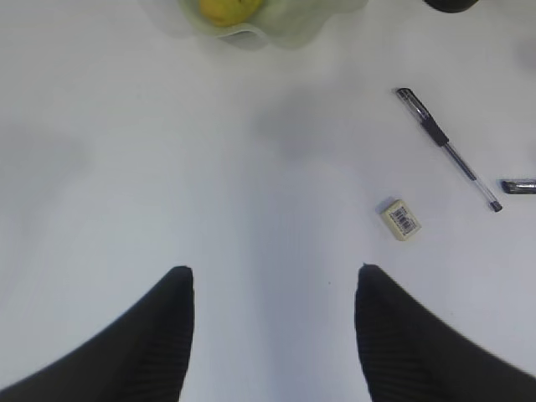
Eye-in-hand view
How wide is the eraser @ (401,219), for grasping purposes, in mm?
Close to 33 millimeters.
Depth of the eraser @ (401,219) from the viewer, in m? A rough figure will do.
The camera is 0.37 meters from the eraser @ (401,219).
